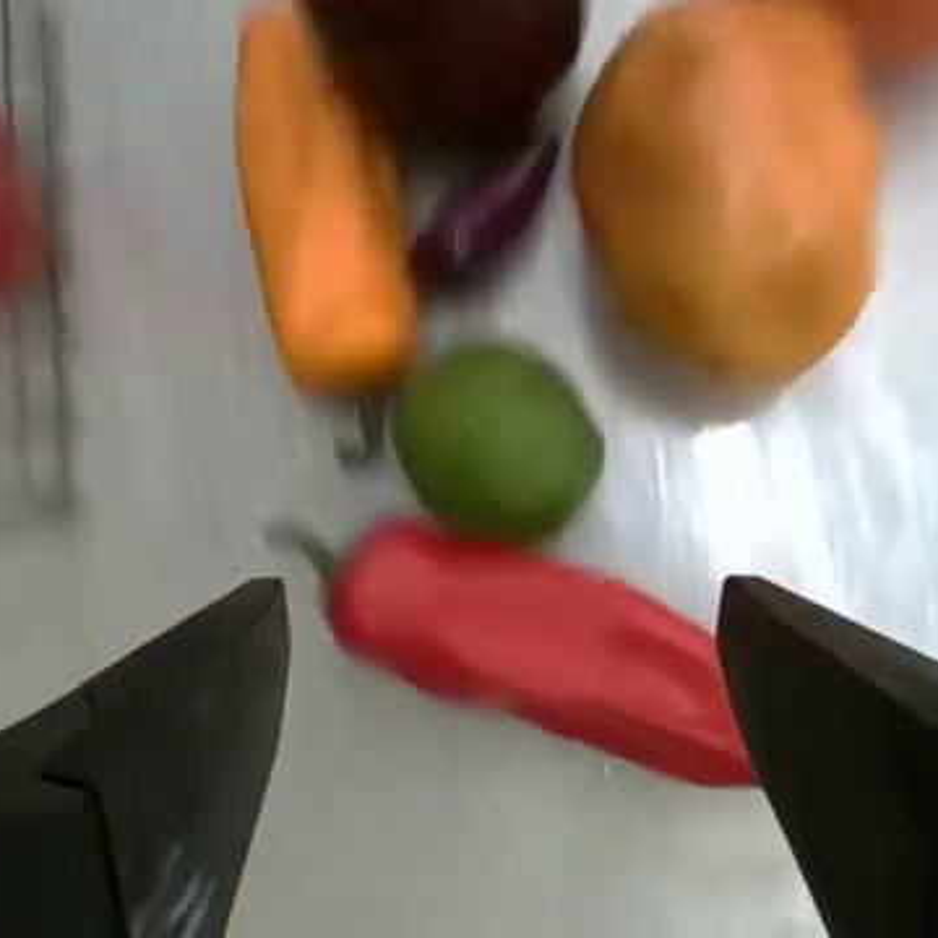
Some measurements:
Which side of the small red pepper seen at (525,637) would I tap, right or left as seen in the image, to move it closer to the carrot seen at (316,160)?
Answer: right
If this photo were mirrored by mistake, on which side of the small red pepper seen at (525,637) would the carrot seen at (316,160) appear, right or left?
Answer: right
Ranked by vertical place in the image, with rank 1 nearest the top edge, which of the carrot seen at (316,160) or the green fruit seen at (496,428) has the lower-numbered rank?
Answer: the carrot
